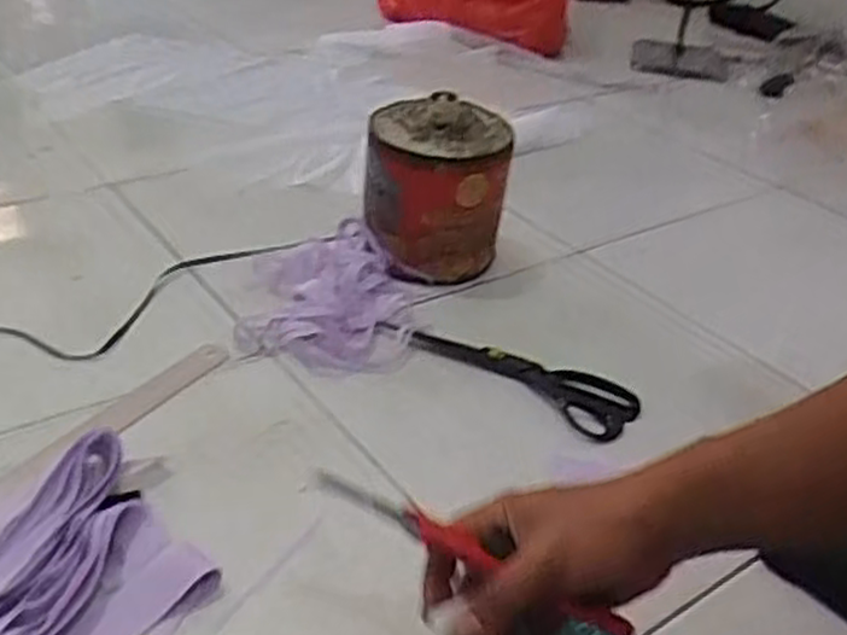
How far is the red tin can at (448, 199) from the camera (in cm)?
90.7
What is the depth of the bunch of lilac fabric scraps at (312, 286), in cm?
85.6
